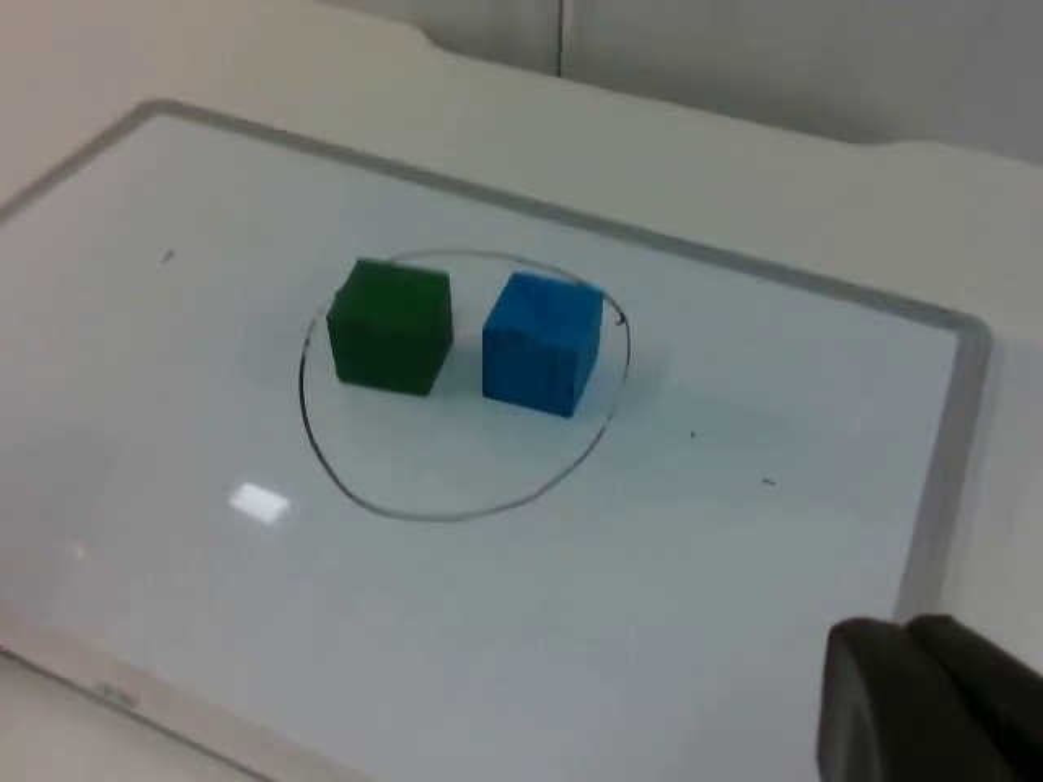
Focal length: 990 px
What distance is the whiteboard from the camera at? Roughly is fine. 46 cm
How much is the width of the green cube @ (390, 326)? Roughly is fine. 7 cm
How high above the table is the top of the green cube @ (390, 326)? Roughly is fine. 5 cm
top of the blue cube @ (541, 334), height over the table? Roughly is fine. 6 cm
